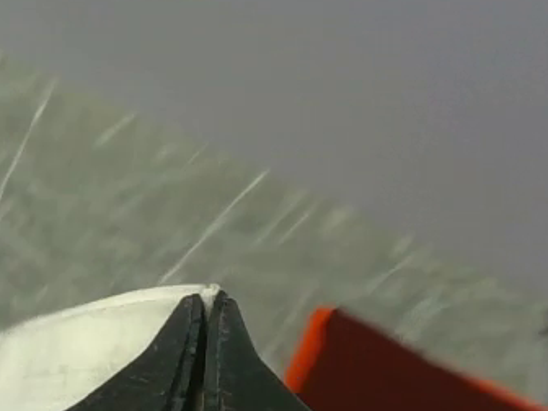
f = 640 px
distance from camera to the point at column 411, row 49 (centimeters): 50.3
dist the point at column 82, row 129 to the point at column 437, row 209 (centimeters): 37.6
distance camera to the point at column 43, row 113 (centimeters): 67.7
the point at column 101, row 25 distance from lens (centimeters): 58.9
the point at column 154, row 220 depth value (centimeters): 64.6
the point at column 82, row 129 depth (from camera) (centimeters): 68.0
